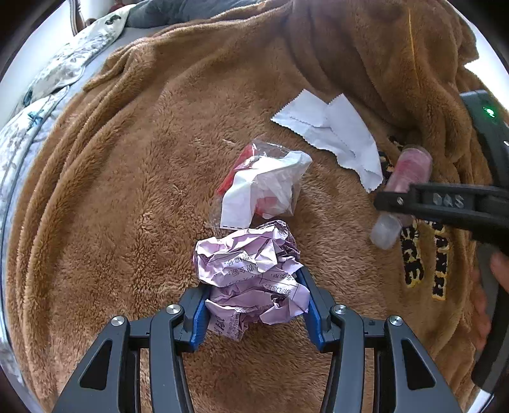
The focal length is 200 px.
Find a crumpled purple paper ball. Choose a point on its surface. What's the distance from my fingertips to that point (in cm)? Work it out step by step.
Where the fingertips would meet: pixel (255, 271), depth ≈ 13.1 cm
Crumpled purple paper ball: pixel (251, 273), depth ≈ 8.3 cm
Ahead = object depth - fingertip depth = 8.3 - 13.1 = -4.8 cm
Right of the fingertips ≈ -0.1 cm
Down from the fingertips ≈ -1.2 cm
Total distance = √(ahead² + right² + down²) = √((-4.8)² + (-0.1)² + (-1.2)²) = 4.9 cm
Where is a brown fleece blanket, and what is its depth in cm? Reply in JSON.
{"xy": [127, 191], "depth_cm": 15.4}
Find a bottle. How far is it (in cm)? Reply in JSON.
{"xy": [410, 168], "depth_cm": 14.3}
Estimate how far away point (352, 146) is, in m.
0.204
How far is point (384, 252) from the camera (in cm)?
16.8
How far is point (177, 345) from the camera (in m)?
0.060
